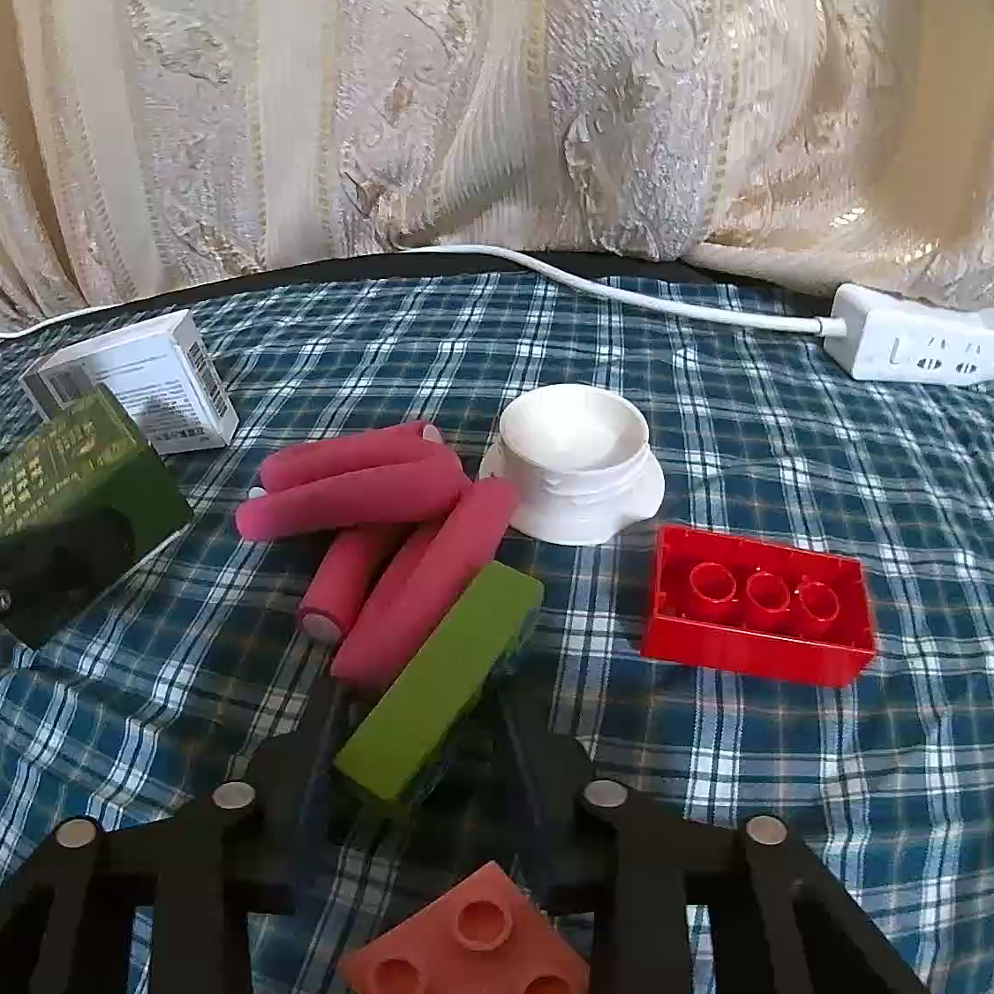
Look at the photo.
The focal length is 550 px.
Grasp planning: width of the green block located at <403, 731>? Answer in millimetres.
15 mm.
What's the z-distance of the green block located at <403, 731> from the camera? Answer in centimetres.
10.4 cm.
